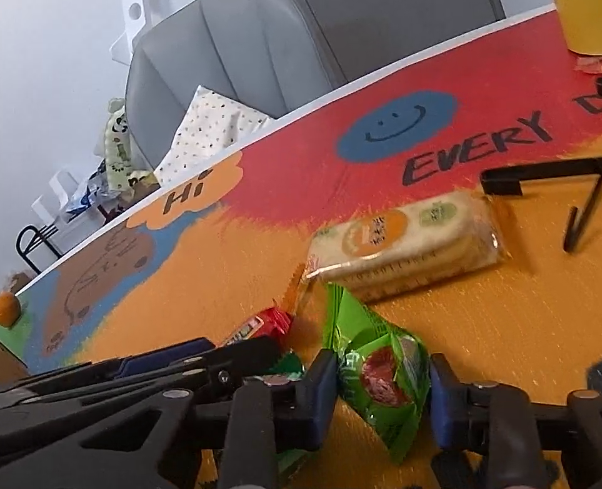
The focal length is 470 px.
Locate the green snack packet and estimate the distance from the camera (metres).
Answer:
(388, 378), 0.124 metres

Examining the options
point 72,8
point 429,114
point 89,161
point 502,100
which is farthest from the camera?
point 89,161

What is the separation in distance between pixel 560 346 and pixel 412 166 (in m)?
0.161

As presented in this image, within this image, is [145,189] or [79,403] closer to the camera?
[79,403]

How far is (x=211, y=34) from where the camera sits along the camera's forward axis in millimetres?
946

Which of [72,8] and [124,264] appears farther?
[72,8]

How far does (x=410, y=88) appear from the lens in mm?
369

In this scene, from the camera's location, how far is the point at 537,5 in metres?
1.248

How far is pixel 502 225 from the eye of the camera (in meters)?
0.202

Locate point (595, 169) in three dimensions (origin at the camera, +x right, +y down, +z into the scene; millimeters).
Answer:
(137, -37, 186)

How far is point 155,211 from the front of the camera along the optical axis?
0.461 m

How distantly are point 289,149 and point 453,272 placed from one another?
23.7cm

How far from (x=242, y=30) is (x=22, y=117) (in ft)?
5.142

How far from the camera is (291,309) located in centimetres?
23.4

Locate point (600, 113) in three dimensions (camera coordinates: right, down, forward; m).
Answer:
(0.169, -0.078, 0.222)

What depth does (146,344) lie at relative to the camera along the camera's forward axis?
0.290 metres

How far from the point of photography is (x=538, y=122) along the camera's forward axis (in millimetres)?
246

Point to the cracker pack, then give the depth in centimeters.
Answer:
(404, 246), 19.1 centimeters

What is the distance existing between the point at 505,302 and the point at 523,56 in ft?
0.806
